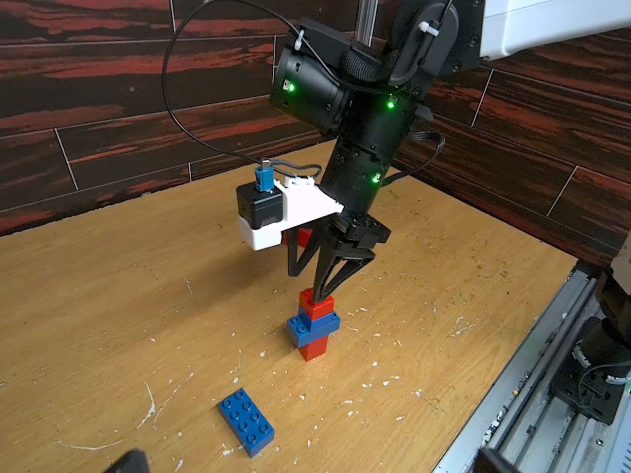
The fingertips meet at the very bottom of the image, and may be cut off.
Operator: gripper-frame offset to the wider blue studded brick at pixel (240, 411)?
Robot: Left: 7 cm, down: 21 cm, forward: 20 cm
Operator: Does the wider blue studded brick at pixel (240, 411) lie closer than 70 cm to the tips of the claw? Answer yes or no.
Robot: Yes
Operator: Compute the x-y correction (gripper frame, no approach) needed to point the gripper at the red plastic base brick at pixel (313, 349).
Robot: Right: 1 cm, down: 19 cm
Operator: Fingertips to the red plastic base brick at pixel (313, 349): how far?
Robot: About 35 cm
